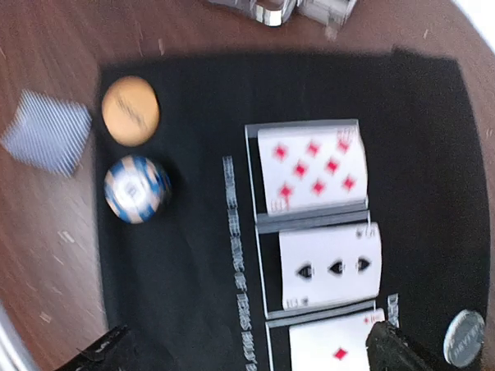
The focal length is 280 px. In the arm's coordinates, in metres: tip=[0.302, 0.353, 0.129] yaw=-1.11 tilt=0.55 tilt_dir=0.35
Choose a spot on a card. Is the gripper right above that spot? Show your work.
Card: pixel (331, 264)
Where the gripper would land: (242, 288)
Error right in the image ≈ 0.069 m
Error up in the image ≈ 0.015 m
Image right, in the arm's axes = (cos(yaw), sin(yaw)) = (cos(-1.11), sin(-1.11)) = (0.445, -0.896)
Image up, in the arm's axes = (-sin(yaw), cos(yaw)) = (0.896, 0.445)
Move = error right · image right + error up · image up = 0.069 · (0.445, -0.896) + 0.015 · (0.896, 0.445) = (0.044, -0.055) m
Target = tip + move = (0.302, 0.353) + (0.044, -0.055) = (0.346, 0.298) m
Length of the move = √(0.044² + (-0.055)²) = 0.070 m
Lined up (within 0.02 m)? 0.070 ≥ 0.02, so no
